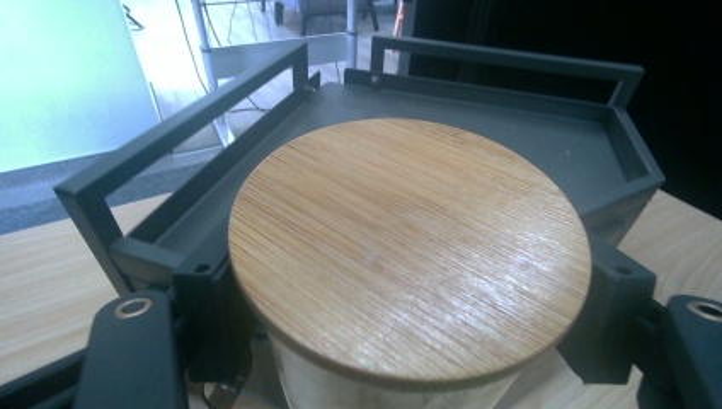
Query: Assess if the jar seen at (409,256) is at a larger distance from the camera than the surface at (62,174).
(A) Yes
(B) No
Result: B
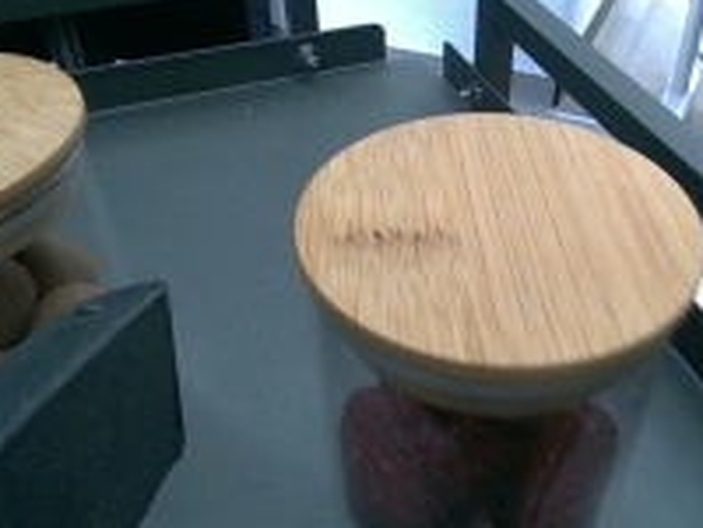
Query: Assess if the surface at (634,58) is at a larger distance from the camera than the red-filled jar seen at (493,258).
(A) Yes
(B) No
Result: A
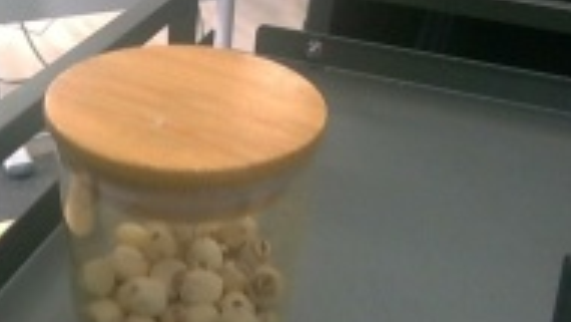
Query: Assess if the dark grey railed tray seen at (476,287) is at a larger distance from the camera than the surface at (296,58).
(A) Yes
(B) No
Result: B
